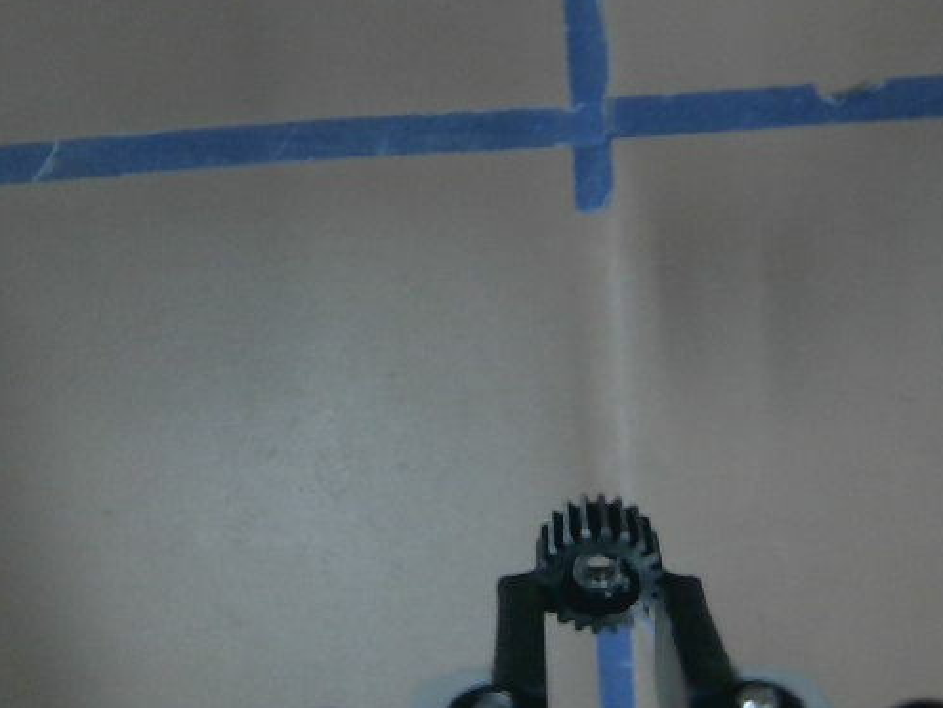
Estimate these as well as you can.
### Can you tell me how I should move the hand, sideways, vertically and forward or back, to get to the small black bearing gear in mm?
0 millimeters right, 14 millimeters up, 4 millimeters forward

